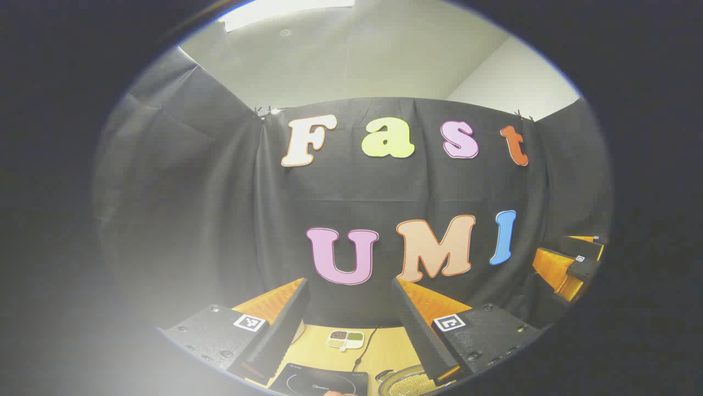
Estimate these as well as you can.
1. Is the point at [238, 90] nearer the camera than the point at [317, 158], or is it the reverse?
point at [317, 158]
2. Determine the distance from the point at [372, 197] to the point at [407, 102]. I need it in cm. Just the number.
60.6
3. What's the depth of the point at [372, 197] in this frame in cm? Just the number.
65.3
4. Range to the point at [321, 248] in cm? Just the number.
65.4
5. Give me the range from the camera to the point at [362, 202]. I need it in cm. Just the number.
65.6
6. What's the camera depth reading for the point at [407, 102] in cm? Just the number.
74.3
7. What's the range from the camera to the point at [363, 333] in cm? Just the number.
60.6
